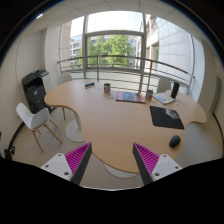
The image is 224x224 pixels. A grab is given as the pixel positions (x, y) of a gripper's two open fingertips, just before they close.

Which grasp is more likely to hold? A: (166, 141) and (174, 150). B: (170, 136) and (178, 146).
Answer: B

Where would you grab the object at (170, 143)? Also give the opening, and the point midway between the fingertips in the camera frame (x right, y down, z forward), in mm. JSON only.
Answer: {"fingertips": [[170, 137], [178, 146]], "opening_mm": 86, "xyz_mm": [374, 181, 399]}

